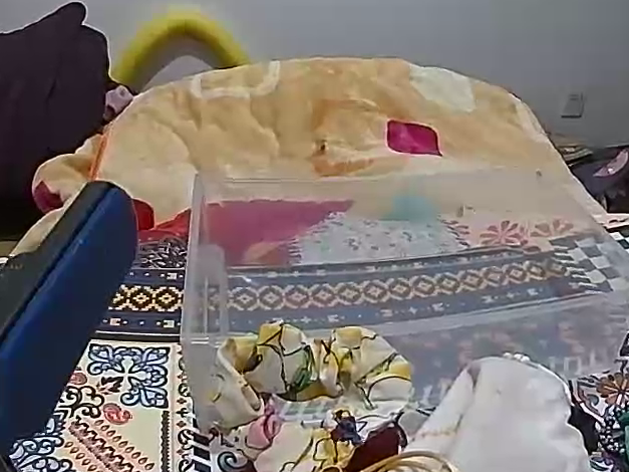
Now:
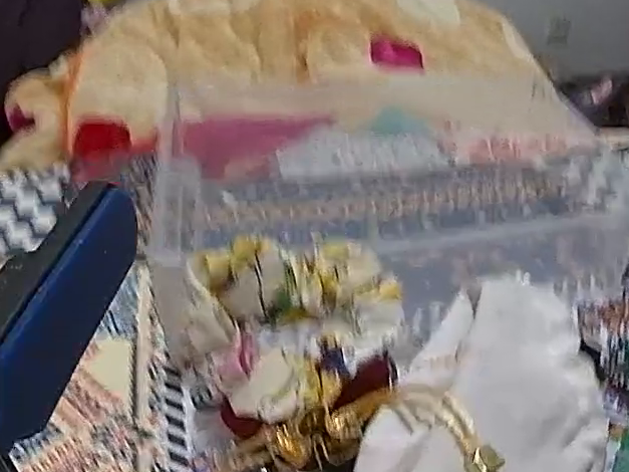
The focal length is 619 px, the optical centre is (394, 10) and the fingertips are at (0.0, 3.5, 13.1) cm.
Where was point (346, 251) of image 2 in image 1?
[360, 334]
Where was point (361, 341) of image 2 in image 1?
[373, 413]
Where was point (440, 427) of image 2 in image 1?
out of view
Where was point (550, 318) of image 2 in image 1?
[543, 395]
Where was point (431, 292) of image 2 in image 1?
[441, 370]
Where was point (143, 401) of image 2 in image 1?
[174, 464]
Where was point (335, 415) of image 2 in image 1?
out of view
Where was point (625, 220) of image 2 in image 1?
[626, 298]
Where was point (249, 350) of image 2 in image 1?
[272, 422]
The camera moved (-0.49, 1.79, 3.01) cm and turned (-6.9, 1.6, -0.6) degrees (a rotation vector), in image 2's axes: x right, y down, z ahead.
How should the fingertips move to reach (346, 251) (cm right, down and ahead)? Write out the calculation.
In image 1: (360, 334)
Lens distortion: too large to triangulate
Depth by eye ≈ 24.7 cm
Right of the camera ≈ -2.0 cm
Down from the camera ≈ 10.2 cm
Offset = (right, down, depth) − fingertips = (-2.0, 10.2, 24.7) − (0.0, 3.5, 13.1) = (-2.0, 6.7, 11.6) cm
Between the fingers? no
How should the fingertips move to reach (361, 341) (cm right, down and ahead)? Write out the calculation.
In image 1: (373, 413)
Lens distortion: too large to triangulate
Depth by eye ≈ 21.1 cm
Right of the camera ≈ -1.2 cm
Down from the camera ≈ 12.6 cm
Offset = (right, down, depth) − fingertips = (-1.2, 12.6, 21.1) − (0.0, 3.5, 13.1) = (-1.2, 9.1, 8.0) cm
Between the fingers? no
